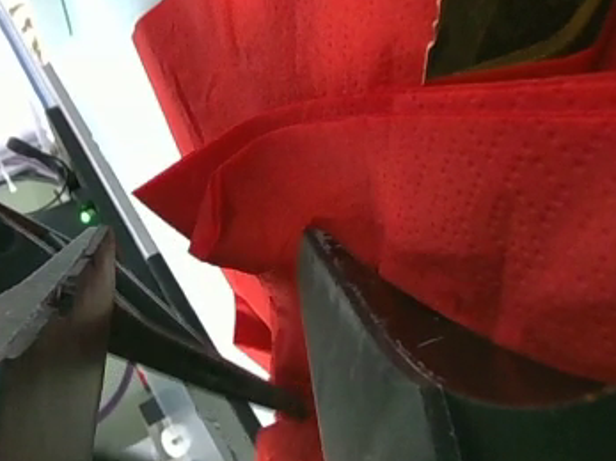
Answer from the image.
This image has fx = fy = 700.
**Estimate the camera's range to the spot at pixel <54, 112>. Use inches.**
18.5 inches

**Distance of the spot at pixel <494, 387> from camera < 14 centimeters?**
yes

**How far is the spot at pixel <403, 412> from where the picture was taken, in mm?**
74 millimeters

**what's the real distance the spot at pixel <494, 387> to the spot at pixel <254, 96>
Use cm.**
8.8 centimeters

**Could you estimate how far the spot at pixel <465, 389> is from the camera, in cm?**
7.1 centimeters

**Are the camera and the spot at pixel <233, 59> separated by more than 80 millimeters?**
yes

